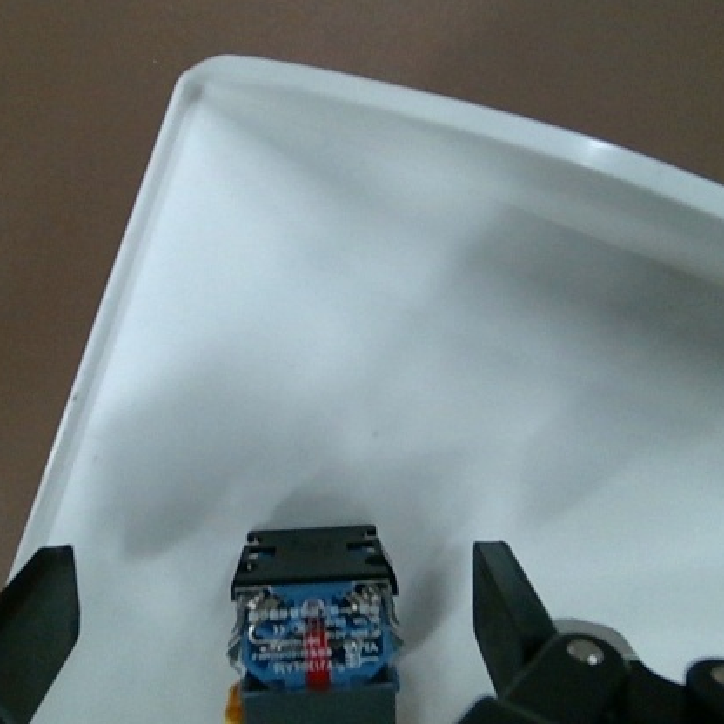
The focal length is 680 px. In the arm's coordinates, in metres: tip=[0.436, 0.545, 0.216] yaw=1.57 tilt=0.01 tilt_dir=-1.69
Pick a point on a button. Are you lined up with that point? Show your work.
Button: at (310, 622)
Spot straight below the gripper: (274, 554)
Gap right in the image ≈ 0.009 m
Gap up in the image ≈ -0.009 m
Image right, in the arm's axes = (cos(yaw), sin(yaw)) = (cos(1.57), sin(1.57)) = (0.001, 1.000)
Image up, in the arm's axes = (-sin(yaw), cos(yaw)) = (-1.000, 0.001)
Move = gap right × image right + gap up × image up = 0.009 × (0.001, 1.000) + (-0.009) × (-1.000, 0.001) = (0.009, 0.009) m
New position = tip + move = (0.436, 0.545) + (0.009, 0.009) = (0.445, 0.554) m
Distance to move = √(0.009² + 0.009²) = 0.013 m
Lined up (within 0.02 m)? 0.013 < 0.02, so yes
